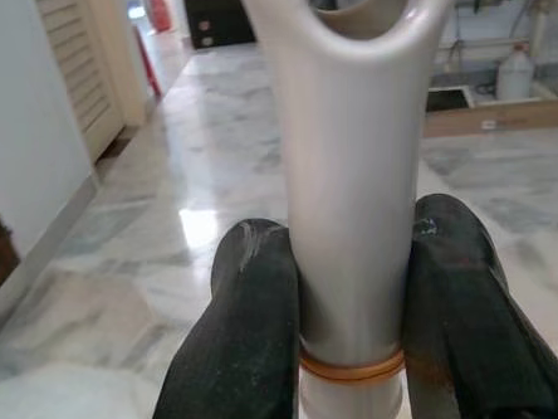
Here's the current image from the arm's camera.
point [304, 283] range from camera ... 8 cm
sensor-to-point [350, 357] distance ... 9 cm
viewer distance to point [376, 253] ... 8 cm
